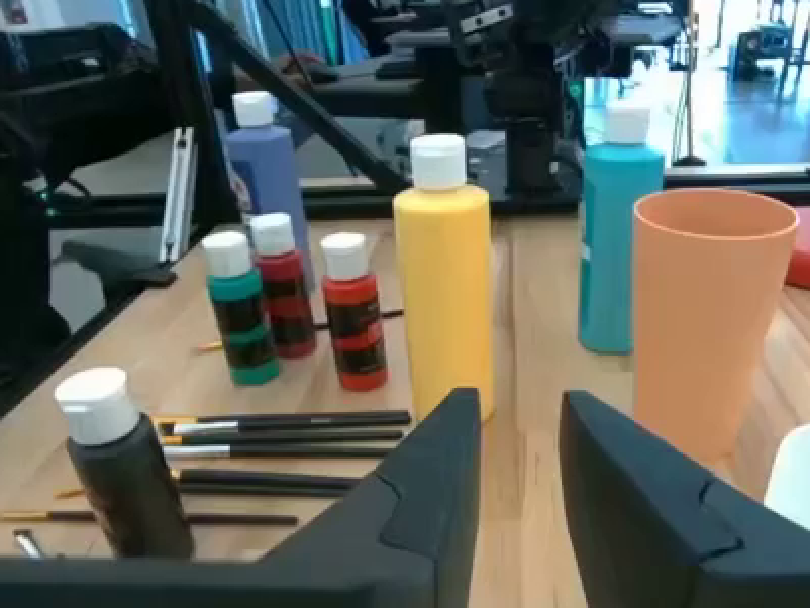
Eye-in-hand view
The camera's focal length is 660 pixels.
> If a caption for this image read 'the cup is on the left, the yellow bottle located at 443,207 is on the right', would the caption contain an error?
Yes.
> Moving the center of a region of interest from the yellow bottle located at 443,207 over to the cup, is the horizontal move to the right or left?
Right.
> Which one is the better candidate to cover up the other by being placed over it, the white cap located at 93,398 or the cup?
The cup.
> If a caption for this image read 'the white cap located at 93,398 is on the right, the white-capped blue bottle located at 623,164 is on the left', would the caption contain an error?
Yes.
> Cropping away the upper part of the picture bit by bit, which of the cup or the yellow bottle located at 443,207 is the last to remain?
The cup.
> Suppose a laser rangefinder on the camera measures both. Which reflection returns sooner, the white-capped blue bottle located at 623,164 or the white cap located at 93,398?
The white cap.
